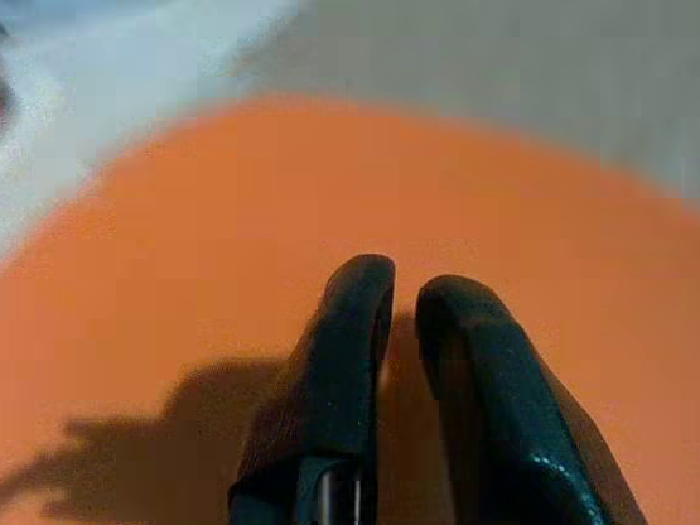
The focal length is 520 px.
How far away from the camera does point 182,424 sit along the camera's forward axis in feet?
0.377

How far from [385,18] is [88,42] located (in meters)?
0.179

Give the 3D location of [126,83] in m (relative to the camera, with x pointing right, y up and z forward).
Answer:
(-0.110, 0.088, 0.250)

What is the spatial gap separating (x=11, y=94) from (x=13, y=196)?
84 mm

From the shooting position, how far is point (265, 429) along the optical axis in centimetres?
6.3

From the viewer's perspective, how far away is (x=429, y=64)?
199 mm

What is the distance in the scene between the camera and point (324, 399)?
61mm

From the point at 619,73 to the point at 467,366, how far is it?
0.153 meters

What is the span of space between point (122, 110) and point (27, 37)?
14.4 centimetres

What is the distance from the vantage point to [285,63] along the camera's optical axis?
22.5 cm

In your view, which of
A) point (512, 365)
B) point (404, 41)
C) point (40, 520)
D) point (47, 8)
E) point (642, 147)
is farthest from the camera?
point (47, 8)

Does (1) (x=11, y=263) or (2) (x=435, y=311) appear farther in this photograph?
(1) (x=11, y=263)

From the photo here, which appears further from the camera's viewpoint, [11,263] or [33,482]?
[11,263]

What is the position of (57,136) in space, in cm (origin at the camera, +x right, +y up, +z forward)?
(-13.4, 5.8, 23.3)

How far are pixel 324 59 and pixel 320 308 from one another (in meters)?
0.165

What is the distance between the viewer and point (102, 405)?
0.401 feet

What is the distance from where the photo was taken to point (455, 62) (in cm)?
19.7

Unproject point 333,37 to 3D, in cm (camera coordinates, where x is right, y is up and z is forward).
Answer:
(-0.7, 10.4, 23.0)

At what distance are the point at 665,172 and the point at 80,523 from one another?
0.567ft

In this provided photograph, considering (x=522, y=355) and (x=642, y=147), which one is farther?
(x=642, y=147)

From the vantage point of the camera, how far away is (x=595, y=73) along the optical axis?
175mm

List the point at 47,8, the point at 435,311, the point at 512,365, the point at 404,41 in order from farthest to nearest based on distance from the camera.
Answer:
the point at 47,8
the point at 404,41
the point at 435,311
the point at 512,365

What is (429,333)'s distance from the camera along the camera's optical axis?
0.091 m
